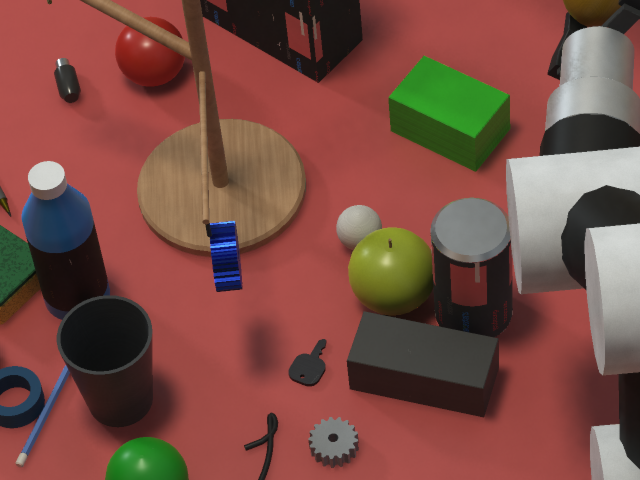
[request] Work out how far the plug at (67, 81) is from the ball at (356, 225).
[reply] Roughly 0.33 m.
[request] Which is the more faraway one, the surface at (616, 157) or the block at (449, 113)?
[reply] The block at (449, 113).
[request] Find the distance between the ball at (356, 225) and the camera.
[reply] Roughly 2.02 m.
